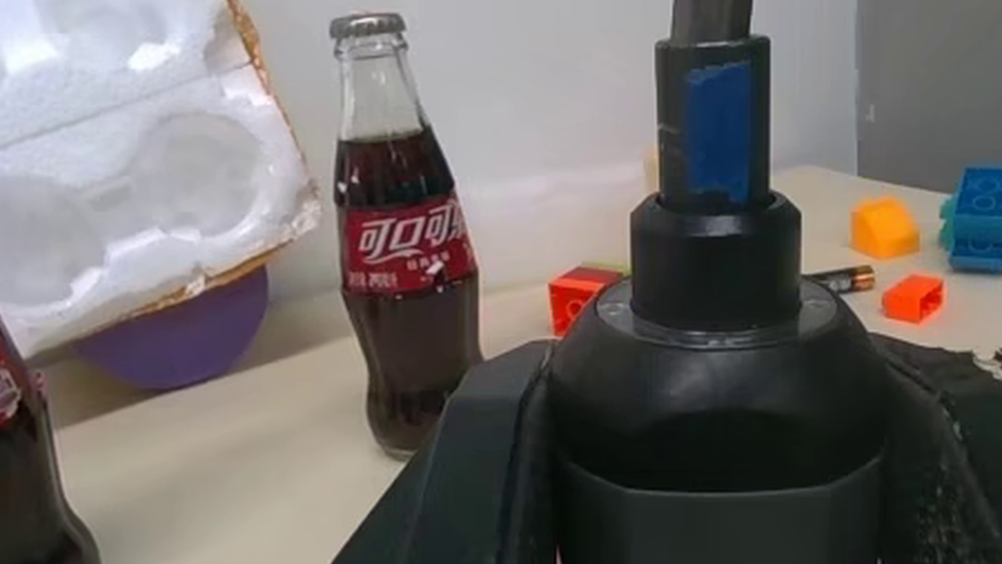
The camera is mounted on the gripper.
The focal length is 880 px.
The span of the orange brick at (885, 228) from edge to edge is 4 centimeters.
The blue brick at (987, 188) appears at a camera distance of 52 centimeters.
From the lens, the orange brick at (885, 228) is about 55 centimeters away.
